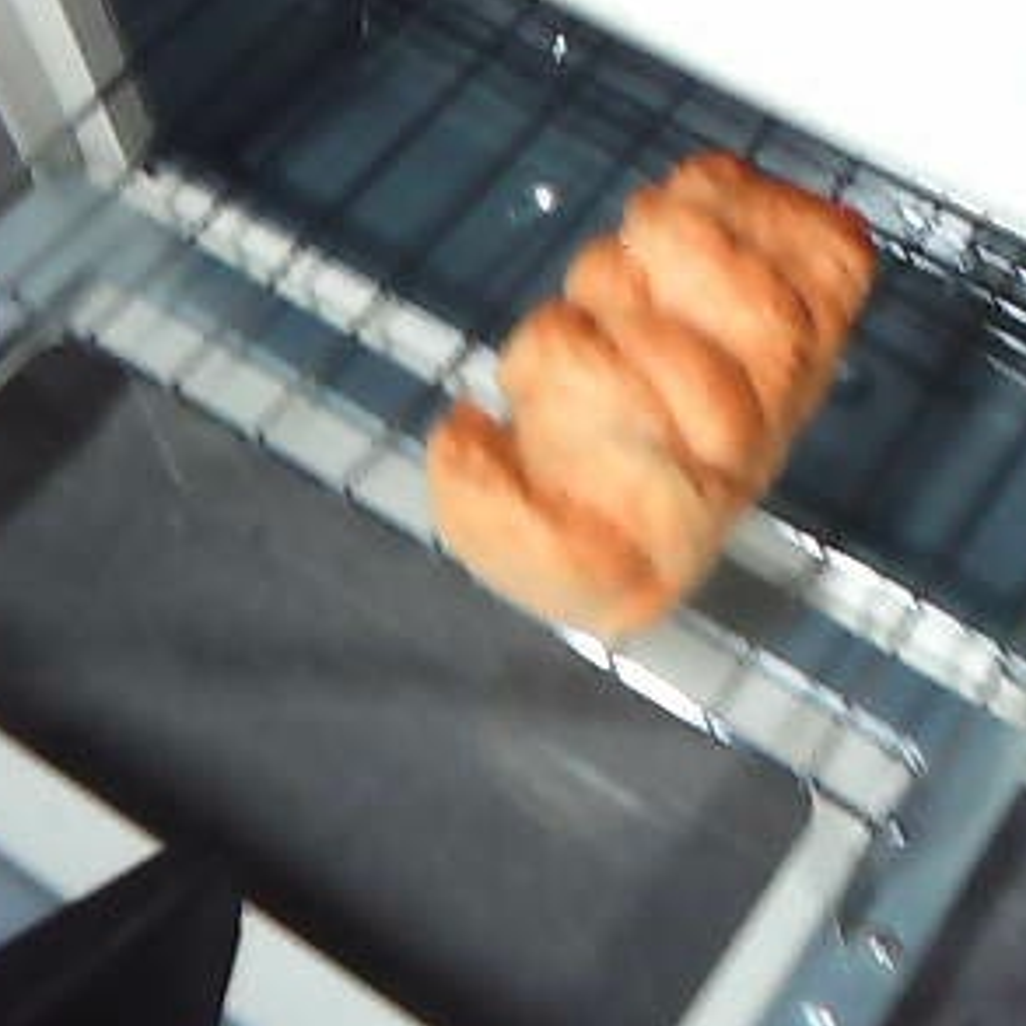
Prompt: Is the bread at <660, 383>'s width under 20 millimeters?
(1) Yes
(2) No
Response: 2

